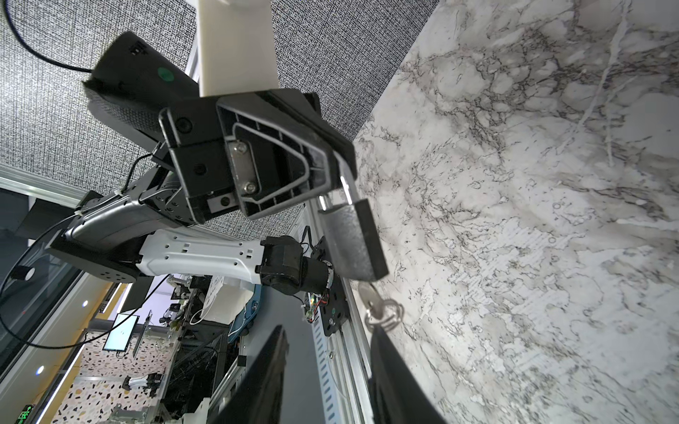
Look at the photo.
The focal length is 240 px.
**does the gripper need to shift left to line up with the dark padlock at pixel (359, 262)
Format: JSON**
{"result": false}

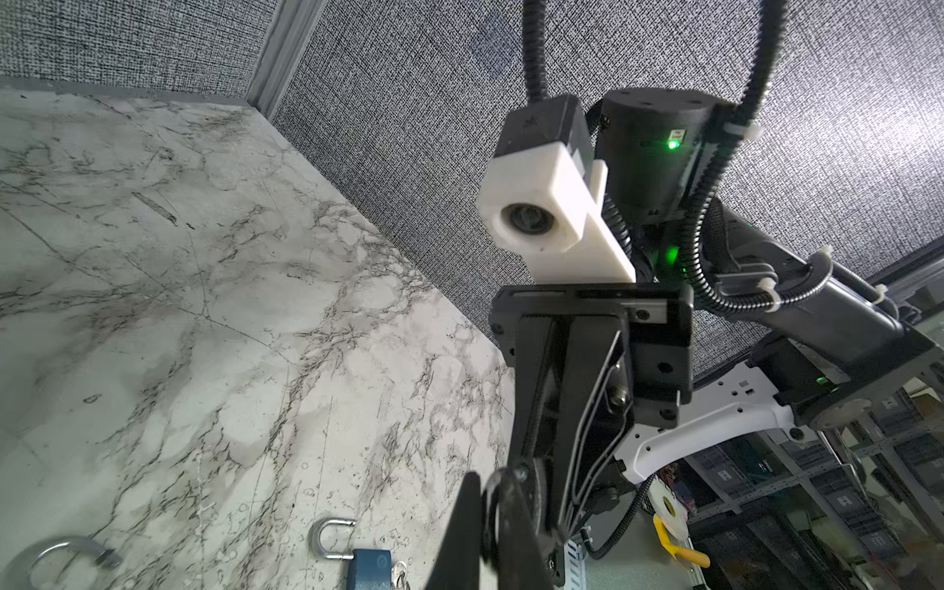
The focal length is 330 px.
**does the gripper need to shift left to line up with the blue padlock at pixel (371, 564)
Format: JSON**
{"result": true}

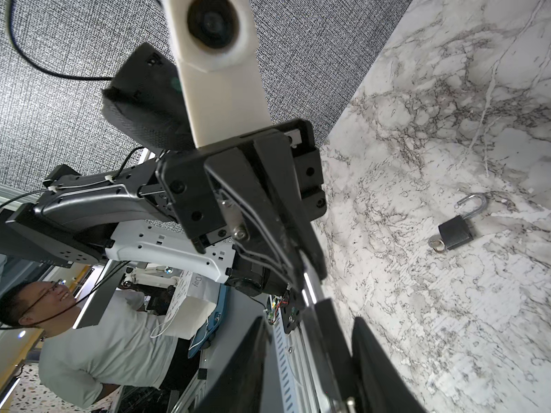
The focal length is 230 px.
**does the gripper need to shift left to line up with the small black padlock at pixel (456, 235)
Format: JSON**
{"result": false}

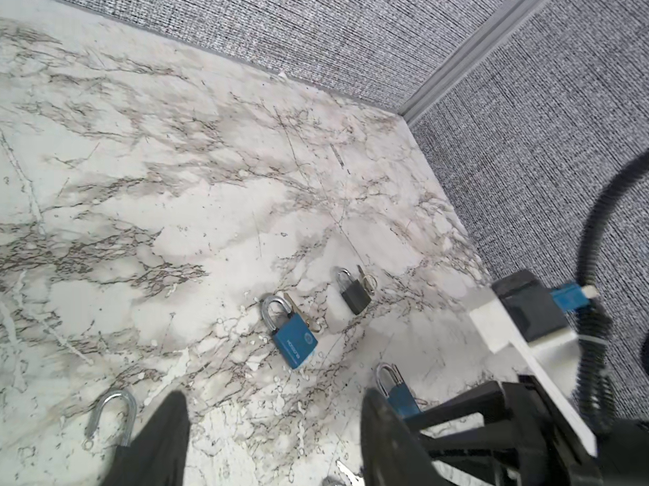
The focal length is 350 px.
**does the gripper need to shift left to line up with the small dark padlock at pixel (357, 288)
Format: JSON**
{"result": false}

